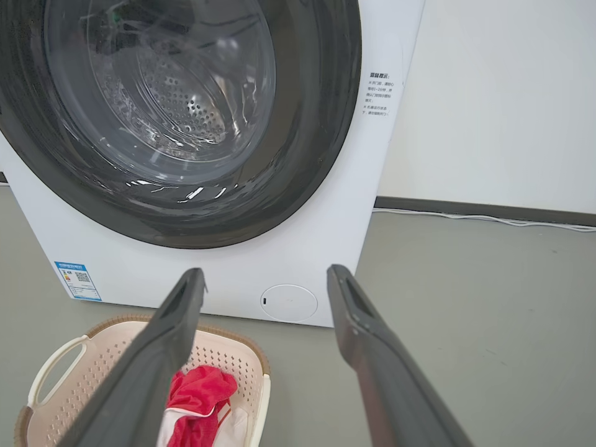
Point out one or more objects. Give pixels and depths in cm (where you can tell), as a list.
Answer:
- laundry basket (92,366): 44.6 cm
- white cable (518,223)

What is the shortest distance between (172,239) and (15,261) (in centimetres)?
69.8

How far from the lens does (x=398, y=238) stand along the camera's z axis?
1009 mm

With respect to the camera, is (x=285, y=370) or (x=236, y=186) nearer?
(x=236, y=186)

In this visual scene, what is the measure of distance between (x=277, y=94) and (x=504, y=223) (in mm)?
1030

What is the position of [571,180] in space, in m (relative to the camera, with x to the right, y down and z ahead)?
(0.882, -0.137, 1.089)

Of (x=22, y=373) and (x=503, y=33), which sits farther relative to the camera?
(x=503, y=33)

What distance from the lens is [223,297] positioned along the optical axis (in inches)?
24.62

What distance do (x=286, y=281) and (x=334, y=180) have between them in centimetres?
22.4

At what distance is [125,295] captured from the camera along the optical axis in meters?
0.64

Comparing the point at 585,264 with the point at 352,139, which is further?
the point at 585,264

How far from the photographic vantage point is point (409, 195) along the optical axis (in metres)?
1.14

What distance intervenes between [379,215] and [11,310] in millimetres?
1118

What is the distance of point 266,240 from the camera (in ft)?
1.77

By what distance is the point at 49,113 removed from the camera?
0.43 metres

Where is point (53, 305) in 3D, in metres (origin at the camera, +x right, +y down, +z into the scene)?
(-0.605, 0.202, 0.679)

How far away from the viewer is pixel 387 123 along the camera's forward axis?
0.43 metres

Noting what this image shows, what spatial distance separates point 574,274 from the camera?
2.946ft
